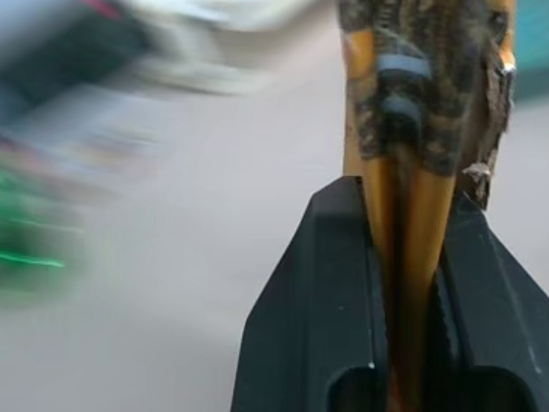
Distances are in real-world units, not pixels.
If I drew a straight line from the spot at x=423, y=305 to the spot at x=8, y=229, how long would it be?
41.6 cm
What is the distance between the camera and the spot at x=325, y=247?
6.8 cm
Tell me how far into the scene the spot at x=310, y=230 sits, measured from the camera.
7.1 cm
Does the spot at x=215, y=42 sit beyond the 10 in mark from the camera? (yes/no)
yes
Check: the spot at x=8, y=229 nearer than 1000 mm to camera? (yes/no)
yes
